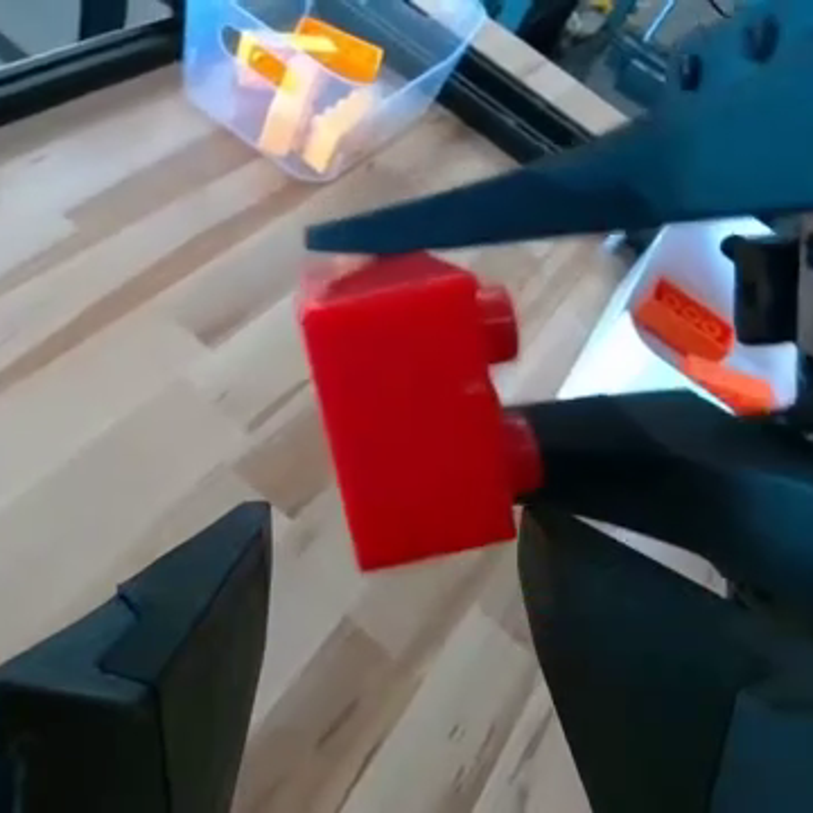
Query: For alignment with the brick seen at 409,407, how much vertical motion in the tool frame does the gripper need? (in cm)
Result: Up: 2.2 cm
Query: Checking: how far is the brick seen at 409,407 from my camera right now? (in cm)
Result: 10.0 cm
